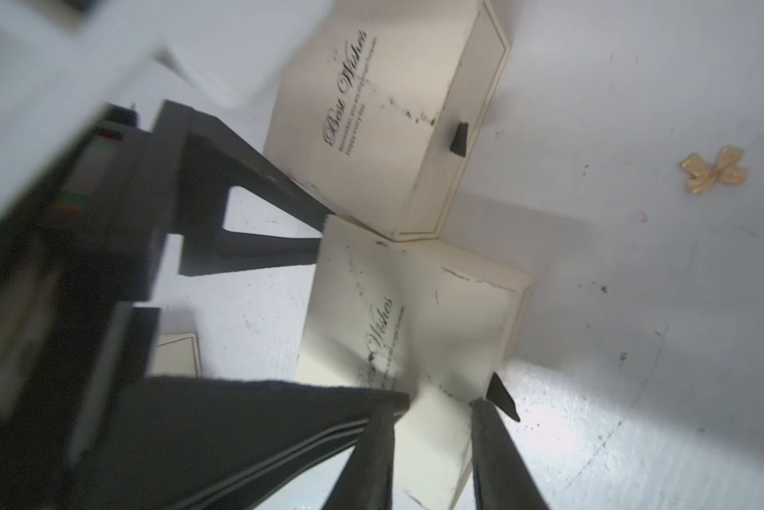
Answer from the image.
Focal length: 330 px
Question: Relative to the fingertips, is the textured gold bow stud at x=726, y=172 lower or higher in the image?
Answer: In the image, the textured gold bow stud at x=726, y=172 appears higher than the fingertips.

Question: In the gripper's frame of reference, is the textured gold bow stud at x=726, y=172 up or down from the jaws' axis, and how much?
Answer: In the wrist camera image, the vertical offset of the textured gold bow stud at x=726, y=172 from the gripper's pointing line is 2.2 inches up.

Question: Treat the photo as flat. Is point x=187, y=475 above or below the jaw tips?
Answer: Point x=187, y=475 appears below the jaw tips in the photo.

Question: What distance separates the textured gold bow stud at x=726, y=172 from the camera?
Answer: The textured gold bow stud at x=726, y=172 has a depth from the camera of 4.0 inches.

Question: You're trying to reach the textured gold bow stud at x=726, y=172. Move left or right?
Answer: Relative to the gripper, the textured gold bow stud at x=726, y=172 is on the right.

